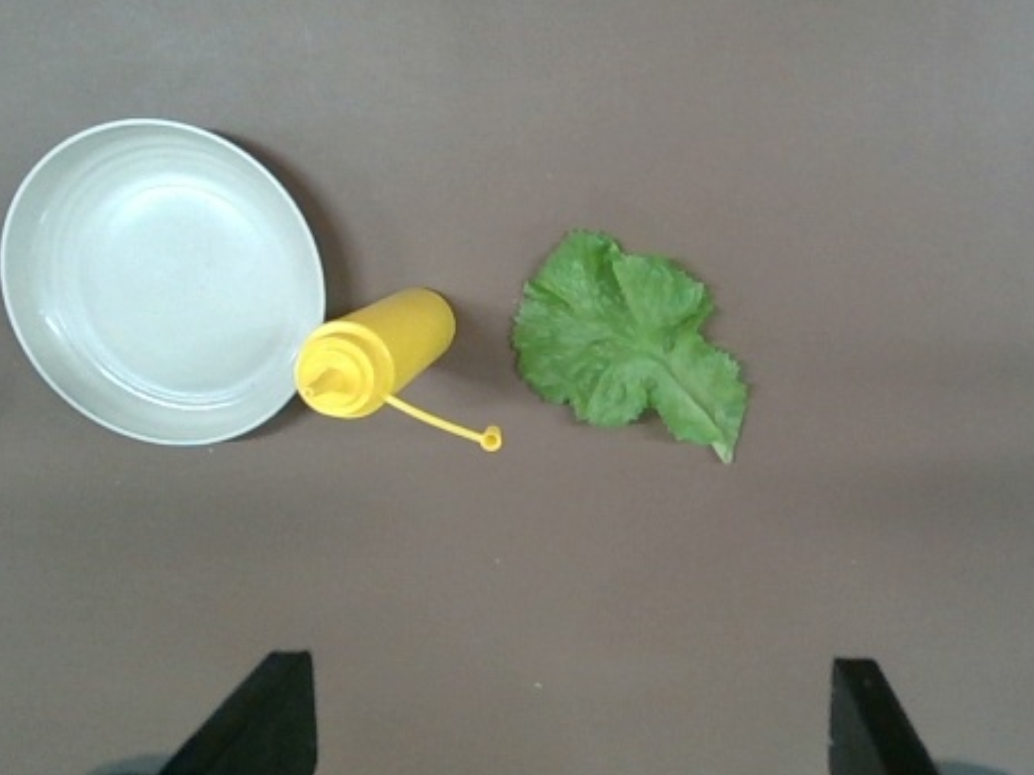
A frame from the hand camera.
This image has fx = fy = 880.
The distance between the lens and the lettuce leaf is 54.3 cm.
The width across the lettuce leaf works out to 14.0 cm.
